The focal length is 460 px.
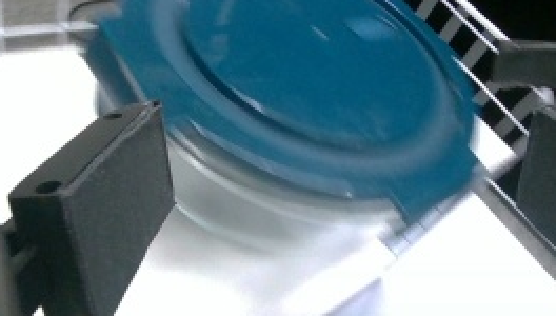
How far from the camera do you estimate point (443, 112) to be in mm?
182

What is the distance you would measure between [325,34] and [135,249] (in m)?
0.126

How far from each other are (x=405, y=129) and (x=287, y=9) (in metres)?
0.071

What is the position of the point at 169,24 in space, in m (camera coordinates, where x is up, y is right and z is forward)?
(0.047, -0.038, 0.161)

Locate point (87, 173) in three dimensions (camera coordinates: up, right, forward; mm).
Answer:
(-2, -30, 76)

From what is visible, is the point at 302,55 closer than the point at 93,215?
No

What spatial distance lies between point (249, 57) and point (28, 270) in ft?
0.353

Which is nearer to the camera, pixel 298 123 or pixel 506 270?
pixel 298 123

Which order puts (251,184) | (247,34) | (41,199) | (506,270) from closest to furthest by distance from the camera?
(41,199), (251,184), (247,34), (506,270)

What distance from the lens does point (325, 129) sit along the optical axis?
5.96 inches

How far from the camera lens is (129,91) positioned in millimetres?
144

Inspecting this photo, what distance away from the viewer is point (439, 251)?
493mm

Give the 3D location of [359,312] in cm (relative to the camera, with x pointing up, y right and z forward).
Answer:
(-14.1, 7.5, 41.7)

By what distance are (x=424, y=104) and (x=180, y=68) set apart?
0.315 feet

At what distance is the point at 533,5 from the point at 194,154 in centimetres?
132.3

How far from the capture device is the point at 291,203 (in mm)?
138

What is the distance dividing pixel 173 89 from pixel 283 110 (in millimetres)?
35

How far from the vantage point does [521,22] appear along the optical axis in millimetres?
1203

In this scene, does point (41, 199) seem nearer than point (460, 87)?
Yes

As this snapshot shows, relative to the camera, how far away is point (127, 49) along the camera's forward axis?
0.147 metres

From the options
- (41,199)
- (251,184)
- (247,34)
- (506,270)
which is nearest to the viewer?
(41,199)

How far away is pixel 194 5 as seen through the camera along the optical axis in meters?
0.172

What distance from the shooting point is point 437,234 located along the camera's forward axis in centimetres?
50.8
